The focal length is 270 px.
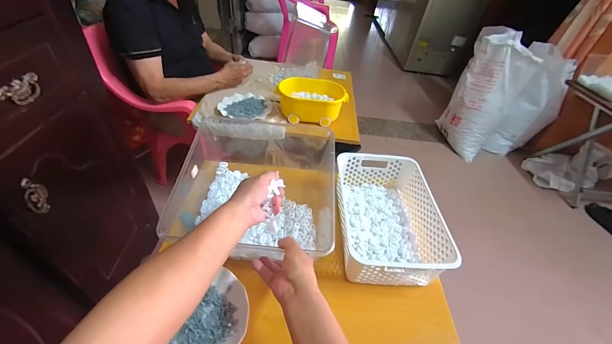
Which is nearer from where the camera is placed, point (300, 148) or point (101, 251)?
point (101, 251)

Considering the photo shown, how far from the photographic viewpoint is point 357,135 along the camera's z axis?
3.194 feet

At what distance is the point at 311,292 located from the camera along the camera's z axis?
370 mm

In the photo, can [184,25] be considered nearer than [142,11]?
No

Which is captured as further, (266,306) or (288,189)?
(288,189)

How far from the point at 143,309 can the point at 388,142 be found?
170.5 cm

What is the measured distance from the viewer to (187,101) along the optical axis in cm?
99.7

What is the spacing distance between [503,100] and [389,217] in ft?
4.63

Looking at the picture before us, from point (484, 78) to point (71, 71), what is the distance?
1824 mm

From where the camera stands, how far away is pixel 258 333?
0.48 m

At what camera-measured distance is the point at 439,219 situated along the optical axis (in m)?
0.57

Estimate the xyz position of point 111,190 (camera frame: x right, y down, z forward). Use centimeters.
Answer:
(-55.4, 5.4, 78.4)

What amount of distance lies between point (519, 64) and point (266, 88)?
1412 millimetres

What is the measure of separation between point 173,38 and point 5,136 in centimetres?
67.4

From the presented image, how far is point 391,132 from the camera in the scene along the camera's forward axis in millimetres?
1933

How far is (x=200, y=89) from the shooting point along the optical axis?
3.437 feet

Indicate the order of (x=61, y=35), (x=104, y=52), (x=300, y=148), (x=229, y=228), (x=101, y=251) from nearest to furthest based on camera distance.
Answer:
(x=229, y=228) < (x=61, y=35) < (x=101, y=251) < (x=104, y=52) < (x=300, y=148)

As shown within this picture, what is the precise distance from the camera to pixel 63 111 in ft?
2.01

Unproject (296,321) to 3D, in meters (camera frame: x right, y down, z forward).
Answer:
(-0.012, 0.191, 0.351)

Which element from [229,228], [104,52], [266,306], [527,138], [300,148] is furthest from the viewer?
[527,138]

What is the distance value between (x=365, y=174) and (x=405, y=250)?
223mm

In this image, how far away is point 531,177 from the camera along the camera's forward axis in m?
1.74

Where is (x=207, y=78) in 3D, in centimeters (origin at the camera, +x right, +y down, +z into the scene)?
(-36.4, -34.9, 102.0)
